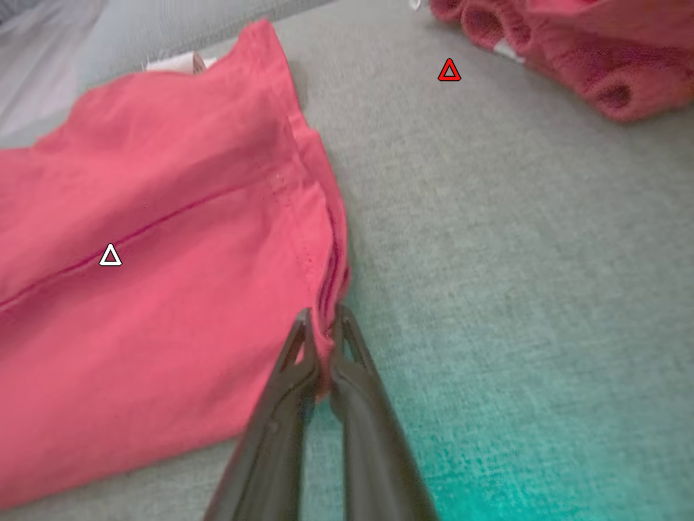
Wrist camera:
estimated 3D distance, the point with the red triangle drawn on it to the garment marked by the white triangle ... 7 in
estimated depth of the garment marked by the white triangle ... 5 in
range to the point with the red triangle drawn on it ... 7 in
